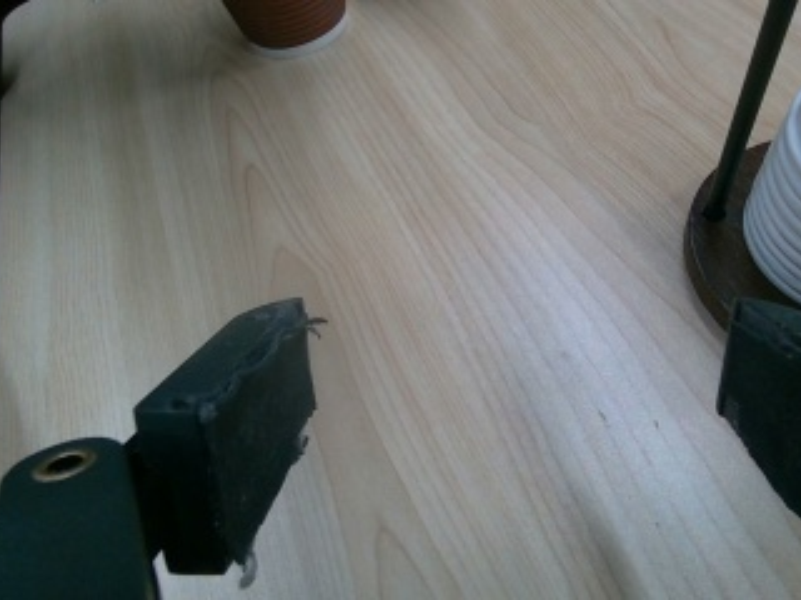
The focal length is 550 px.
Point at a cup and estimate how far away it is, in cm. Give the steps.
Location: (286, 28)
Endpoints: (241, 28), (341, 28)
Span in the image = 341 − 241 = 100 px
Real span ≈ 5.6 cm
Depth = focal length × real span / span in the image = 550 × 5.6 / 100 = 30.8 cm
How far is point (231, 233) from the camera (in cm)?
24.5
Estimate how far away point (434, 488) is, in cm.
17.6
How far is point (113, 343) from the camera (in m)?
0.22
